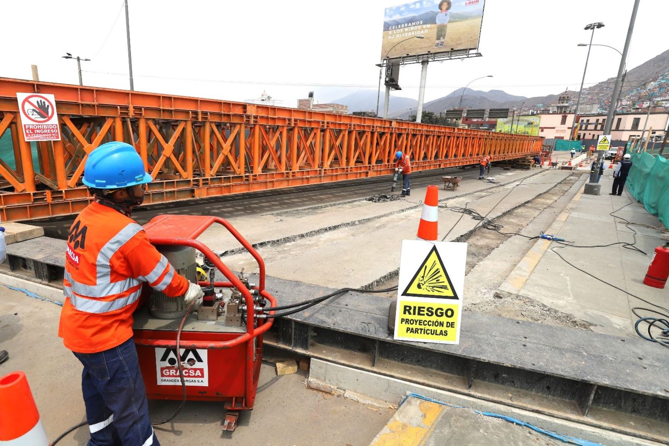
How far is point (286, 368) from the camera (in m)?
3.465
